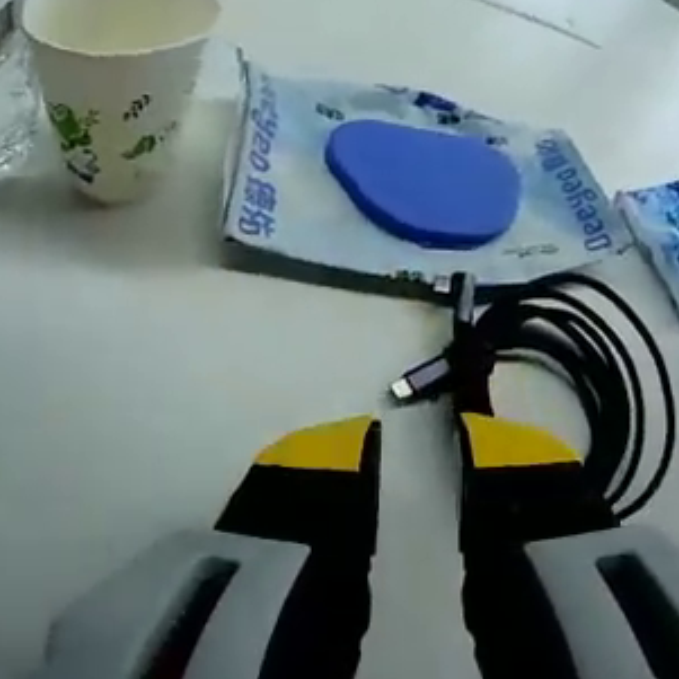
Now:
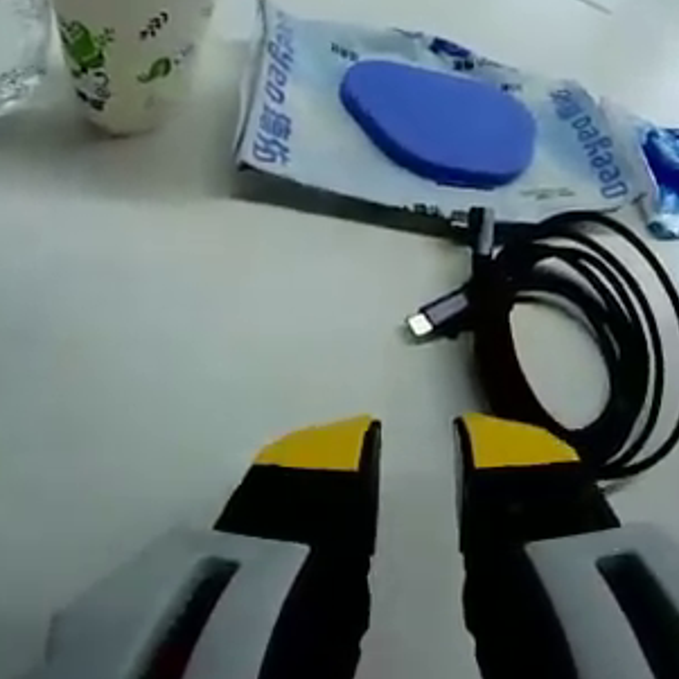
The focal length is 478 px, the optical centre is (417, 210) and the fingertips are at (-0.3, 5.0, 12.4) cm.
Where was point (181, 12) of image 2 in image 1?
[163, 93]
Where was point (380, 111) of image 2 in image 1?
[364, 175]
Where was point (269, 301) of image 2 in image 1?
[256, 368]
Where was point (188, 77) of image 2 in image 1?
[173, 149]
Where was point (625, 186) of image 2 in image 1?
[609, 238]
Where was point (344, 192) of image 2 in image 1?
[327, 263]
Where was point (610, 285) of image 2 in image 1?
[590, 338]
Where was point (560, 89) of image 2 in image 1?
[546, 139]
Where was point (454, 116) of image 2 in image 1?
[438, 175]
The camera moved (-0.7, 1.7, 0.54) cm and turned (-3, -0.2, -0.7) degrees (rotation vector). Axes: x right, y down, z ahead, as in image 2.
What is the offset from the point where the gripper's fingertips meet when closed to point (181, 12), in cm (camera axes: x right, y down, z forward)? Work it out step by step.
Same point in image 1: (163, 93)
Lens distortion: too large to triangulate
Estimated depth ≈ 13.0 cm
Right of the camera ≈ -7.5 cm
Down from the camera ≈ -6.3 cm
From the fingertips = (right, down, depth) - fingertips = (-7.5, -6.3, 13.0) - (-0.3, 5.0, 12.4) = (-7.2, -11.3, 0.6) cm
Between the fingers? no
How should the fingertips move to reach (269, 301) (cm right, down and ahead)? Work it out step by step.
Same point in image 1: (256, 368)
Lens distortion: too large to triangulate
Estimated depth ≈ 15.3 cm
Right of the camera ≈ -5.0 cm
Down from the camera ≈ 3.0 cm
From the fingertips = (right, down, depth) - fingertips = (-5.0, 3.0, 15.3) - (-0.3, 5.0, 12.4) = (-4.7, -2.0, 2.9) cm
Between the fingers? no
